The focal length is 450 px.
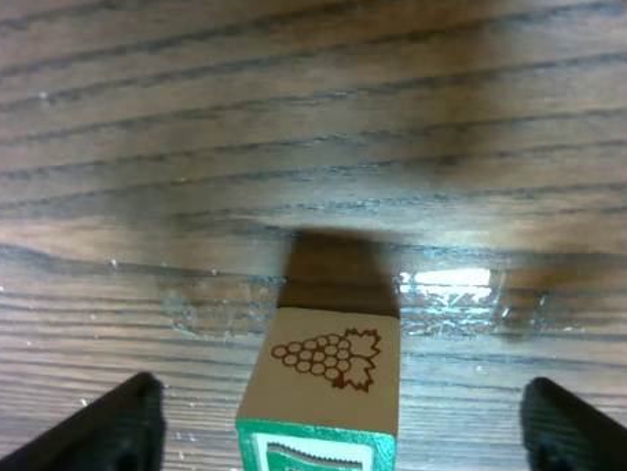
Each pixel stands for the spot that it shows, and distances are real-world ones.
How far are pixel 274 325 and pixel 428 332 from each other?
0.036 meters

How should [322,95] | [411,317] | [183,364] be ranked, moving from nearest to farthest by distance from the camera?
1. [322,95]
2. [411,317]
3. [183,364]

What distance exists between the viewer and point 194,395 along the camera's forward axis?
13.0 centimetres

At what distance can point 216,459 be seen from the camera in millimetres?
145

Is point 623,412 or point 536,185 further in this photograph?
point 623,412

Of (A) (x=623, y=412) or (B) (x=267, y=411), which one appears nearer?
(B) (x=267, y=411)

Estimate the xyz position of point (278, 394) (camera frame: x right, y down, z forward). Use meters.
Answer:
(-0.006, 0.030, 0.084)

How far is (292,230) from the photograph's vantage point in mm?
96

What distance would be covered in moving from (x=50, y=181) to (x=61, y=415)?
84 millimetres

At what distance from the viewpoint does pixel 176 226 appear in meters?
0.100

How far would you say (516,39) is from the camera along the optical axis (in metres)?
0.069

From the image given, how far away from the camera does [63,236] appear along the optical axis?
0.107 m

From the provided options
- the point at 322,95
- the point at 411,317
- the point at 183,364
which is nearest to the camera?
the point at 322,95

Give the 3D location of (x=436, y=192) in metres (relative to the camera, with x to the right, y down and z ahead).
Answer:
(0.024, -0.008, 0.085)

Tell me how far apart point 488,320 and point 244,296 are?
0.188 feet

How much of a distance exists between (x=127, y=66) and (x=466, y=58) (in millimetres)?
60

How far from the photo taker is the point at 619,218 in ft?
0.266

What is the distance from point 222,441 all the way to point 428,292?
0.277 feet

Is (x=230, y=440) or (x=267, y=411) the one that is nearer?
(x=267, y=411)

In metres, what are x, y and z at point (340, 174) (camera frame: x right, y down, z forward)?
(0.005, -0.012, 0.087)

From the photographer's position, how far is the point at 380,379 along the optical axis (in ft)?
0.279

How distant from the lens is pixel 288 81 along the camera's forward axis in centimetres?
8.0

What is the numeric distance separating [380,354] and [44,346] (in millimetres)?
96
